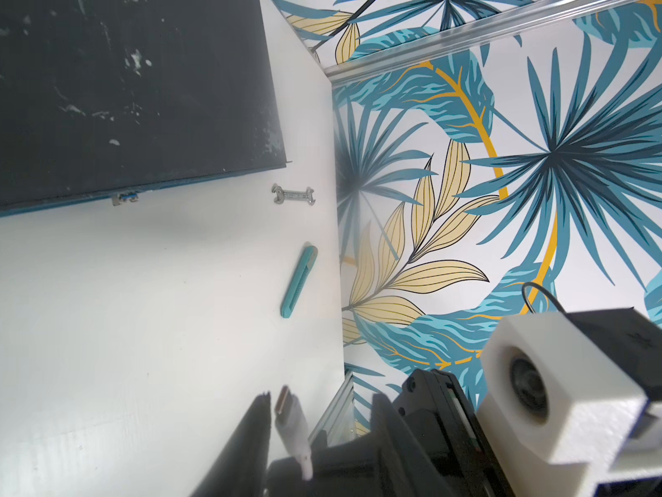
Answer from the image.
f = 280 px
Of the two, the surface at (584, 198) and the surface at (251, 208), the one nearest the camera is the surface at (251, 208).
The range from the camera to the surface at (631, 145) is 53.5 cm.
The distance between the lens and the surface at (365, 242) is 72.5 cm.
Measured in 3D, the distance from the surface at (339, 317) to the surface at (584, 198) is 55.1 cm.
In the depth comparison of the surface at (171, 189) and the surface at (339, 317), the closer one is the surface at (171, 189).
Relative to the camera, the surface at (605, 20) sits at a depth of 54.0 cm.
